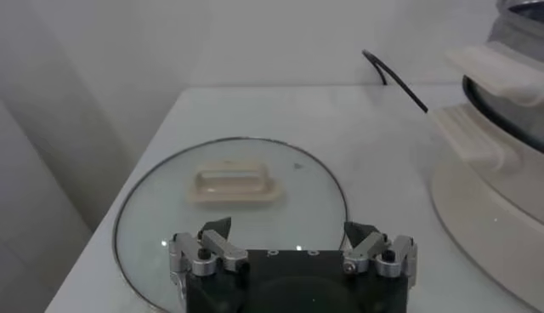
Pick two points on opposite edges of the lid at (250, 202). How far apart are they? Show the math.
Real size: about 27.3 cm
Edge pixels: (115, 257), (329, 171)
Size in the image = sqrt((329 - 115)^2 + (257 - 171)^2) = 231 px
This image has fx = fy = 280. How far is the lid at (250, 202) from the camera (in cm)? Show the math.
Distance from the camera = focal length * real size / size in the image = 280 * 27.3 / 231 = 33.1 cm
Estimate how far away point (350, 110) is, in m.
0.522
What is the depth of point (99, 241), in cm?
30.8
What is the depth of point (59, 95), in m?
0.618
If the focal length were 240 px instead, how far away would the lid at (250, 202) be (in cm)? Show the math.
Distance from the camera = focal length * real size / size in the image = 240 * 27.3 / 231 = 28.4 cm
